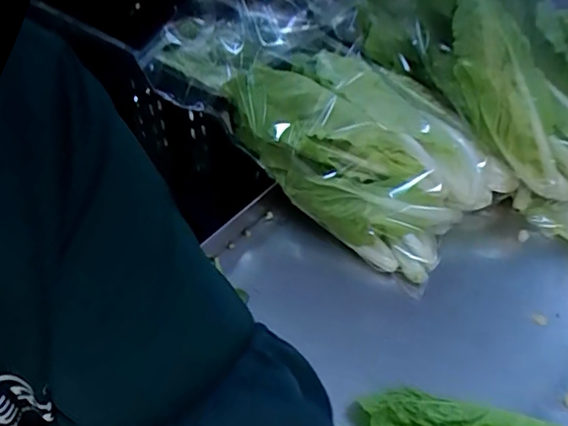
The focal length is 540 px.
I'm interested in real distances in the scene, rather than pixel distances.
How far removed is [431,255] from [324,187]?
0.483 ft

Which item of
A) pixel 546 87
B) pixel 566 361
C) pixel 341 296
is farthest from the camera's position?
pixel 546 87

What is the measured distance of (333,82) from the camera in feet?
2.197

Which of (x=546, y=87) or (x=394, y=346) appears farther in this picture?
(x=546, y=87)

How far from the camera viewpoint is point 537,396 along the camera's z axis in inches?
22.00

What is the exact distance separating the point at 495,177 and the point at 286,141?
283mm

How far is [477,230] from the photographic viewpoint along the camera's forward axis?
73.8 centimetres

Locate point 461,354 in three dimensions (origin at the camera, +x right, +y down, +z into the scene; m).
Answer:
(0.197, 0.157, 0.600)

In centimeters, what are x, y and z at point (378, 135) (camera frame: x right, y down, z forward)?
(11.1, -9.0, 63.1)

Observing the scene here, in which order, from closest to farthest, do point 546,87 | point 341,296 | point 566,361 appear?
point 566,361
point 341,296
point 546,87

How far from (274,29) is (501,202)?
387 millimetres

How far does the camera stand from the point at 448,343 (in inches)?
23.89

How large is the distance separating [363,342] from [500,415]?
7.49 inches

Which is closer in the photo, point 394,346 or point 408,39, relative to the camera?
point 394,346

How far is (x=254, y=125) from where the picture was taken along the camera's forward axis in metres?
0.655

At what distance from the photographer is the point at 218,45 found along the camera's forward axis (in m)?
0.695

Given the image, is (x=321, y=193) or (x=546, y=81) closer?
(x=321, y=193)

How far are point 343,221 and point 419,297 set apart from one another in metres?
0.124

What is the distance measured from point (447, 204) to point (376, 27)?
0.260 metres

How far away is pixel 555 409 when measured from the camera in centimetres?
55.0

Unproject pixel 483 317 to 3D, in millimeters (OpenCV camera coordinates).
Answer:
(229, 121, 623)

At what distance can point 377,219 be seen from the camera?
0.634m

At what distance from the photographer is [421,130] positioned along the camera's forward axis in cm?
66.4
